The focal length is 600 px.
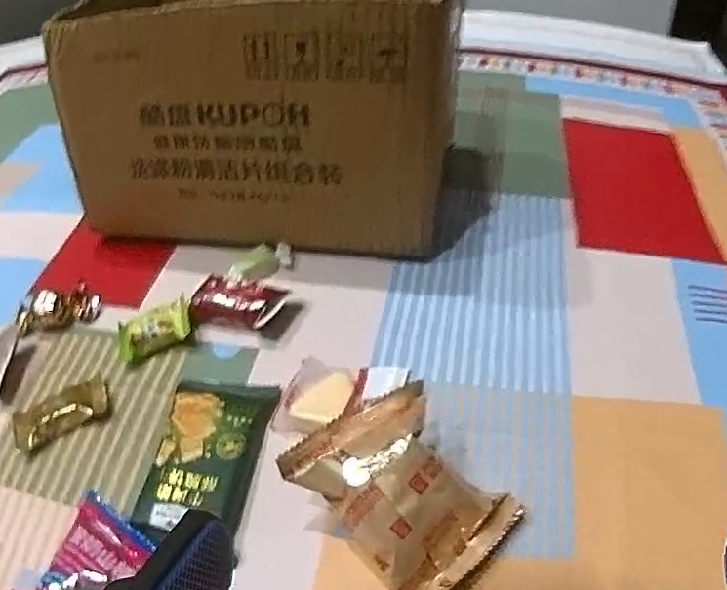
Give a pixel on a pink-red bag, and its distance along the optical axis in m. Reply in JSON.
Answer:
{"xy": [81, 565], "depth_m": 0.202}

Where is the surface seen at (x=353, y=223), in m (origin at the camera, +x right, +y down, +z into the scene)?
(-0.006, -0.040, 0.337)

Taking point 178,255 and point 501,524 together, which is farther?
point 178,255

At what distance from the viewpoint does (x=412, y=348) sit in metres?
0.303

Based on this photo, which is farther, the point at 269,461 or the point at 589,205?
the point at 589,205

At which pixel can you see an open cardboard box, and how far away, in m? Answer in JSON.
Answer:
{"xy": [266, 122], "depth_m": 0.304}

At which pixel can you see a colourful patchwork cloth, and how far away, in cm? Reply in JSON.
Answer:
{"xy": [645, 445], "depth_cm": 24.9}

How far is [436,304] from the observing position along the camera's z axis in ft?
1.067

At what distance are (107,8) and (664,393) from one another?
0.416 meters

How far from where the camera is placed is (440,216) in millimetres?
381

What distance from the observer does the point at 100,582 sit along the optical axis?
19.7 cm

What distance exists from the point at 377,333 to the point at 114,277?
178 mm

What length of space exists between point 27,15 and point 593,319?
42.82 inches

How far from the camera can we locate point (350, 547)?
9.02 inches

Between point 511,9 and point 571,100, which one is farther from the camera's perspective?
point 511,9

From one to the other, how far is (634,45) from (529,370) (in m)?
0.552

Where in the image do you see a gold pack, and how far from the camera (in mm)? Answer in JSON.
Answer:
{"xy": [418, 503], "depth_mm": 207}

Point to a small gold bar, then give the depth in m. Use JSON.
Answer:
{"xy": [61, 413], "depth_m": 0.277}

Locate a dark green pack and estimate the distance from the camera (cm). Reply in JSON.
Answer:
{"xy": [202, 445], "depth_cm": 25.8}

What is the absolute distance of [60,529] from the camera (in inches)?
9.45

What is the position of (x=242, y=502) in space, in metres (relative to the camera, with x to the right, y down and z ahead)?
(-0.054, 0.087, 0.245)

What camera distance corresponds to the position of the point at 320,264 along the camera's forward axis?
356mm

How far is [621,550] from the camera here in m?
0.214
